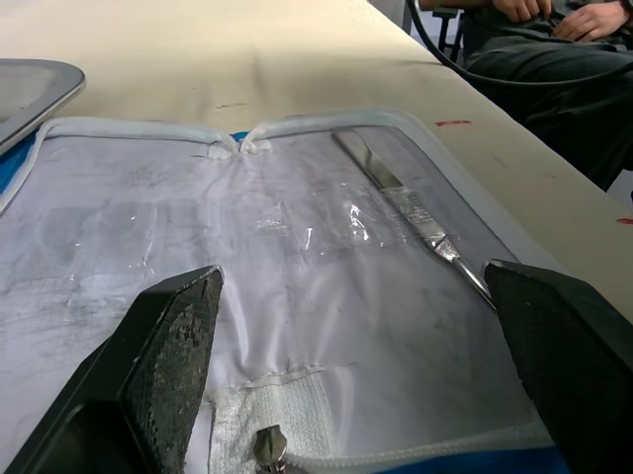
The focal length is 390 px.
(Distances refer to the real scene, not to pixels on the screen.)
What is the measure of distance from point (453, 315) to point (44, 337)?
10.5cm

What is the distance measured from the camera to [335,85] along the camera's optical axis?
25.2cm

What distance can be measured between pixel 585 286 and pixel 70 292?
0.403 ft

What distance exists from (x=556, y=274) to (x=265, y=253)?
0.253 feet

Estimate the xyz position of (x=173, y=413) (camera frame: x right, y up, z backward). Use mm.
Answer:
(-25, -31, -68)

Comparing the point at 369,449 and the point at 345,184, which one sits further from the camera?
the point at 345,184

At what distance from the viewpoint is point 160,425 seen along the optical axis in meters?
0.063

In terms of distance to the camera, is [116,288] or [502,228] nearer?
[116,288]

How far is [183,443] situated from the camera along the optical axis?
73 millimetres

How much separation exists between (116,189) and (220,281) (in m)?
0.072

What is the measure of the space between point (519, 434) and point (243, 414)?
59mm

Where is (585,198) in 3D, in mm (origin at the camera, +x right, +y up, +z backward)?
(110, 15, -159)

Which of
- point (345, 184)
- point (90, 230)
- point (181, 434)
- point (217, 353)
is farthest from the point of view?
point (345, 184)

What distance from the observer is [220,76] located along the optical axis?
257mm

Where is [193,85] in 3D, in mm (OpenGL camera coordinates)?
(-78, 94, -243)

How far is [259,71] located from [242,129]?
3.45 inches

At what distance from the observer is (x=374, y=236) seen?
5.04 inches

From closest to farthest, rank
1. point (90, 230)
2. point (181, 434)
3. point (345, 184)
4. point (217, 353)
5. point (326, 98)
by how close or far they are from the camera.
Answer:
point (181, 434)
point (217, 353)
point (90, 230)
point (345, 184)
point (326, 98)

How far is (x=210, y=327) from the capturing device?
93 mm

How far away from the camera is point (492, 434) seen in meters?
0.081

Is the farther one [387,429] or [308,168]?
[308,168]

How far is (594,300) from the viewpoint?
0.223ft

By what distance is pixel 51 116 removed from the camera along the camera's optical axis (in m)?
0.195
